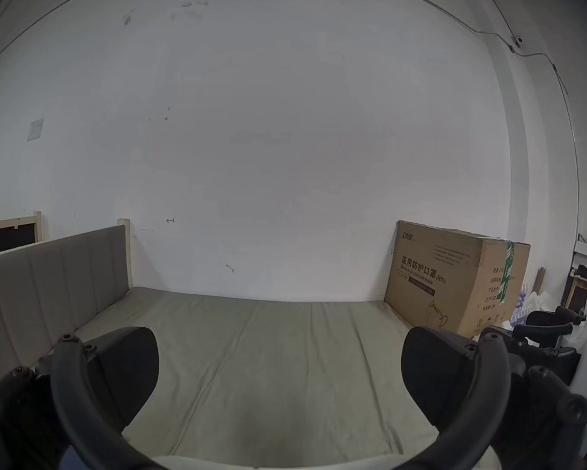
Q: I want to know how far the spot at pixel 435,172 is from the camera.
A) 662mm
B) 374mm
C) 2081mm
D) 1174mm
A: D) 1174mm
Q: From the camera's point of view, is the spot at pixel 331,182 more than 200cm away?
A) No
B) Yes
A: A) No
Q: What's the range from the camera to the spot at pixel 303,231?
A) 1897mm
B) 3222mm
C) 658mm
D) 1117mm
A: D) 1117mm
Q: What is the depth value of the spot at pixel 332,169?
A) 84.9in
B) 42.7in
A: B) 42.7in
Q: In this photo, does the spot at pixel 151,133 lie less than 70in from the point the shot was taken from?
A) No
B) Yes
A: B) Yes
